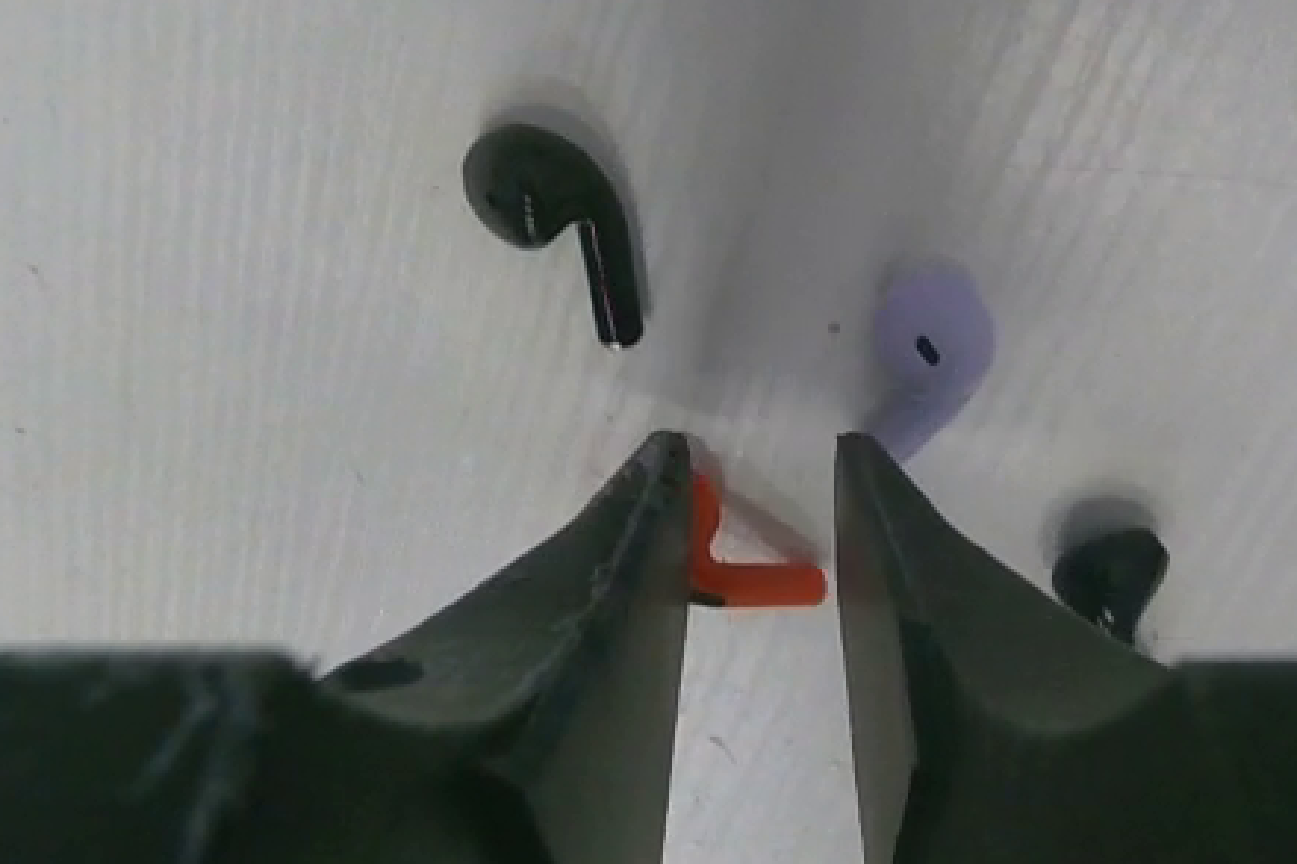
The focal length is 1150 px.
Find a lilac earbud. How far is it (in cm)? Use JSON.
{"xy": [935, 340], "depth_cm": 15.3}
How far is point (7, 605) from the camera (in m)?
0.19
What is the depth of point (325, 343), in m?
0.16
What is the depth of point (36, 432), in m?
0.17
